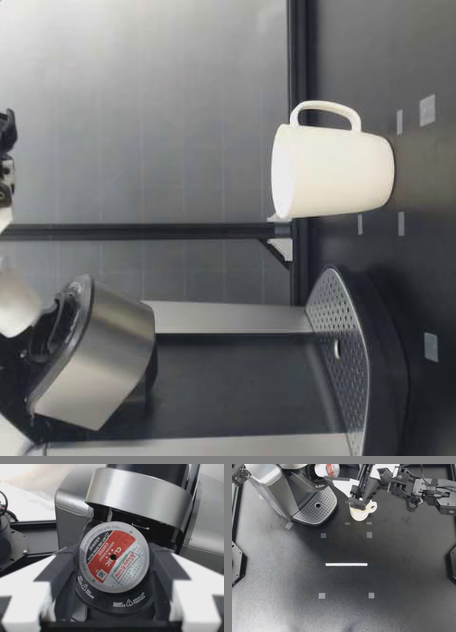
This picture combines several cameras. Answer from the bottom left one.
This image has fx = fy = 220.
The capsule container located at 115,602 is at a depth of 20.7 centimetres.
The surface at 195,549 is at a depth of 25.9 centimetres.
The surface at 104,543 is at a depth of 12.1 centimetres.
The raised silver lid located at 140,492 is at a depth of 16.7 centimetres.
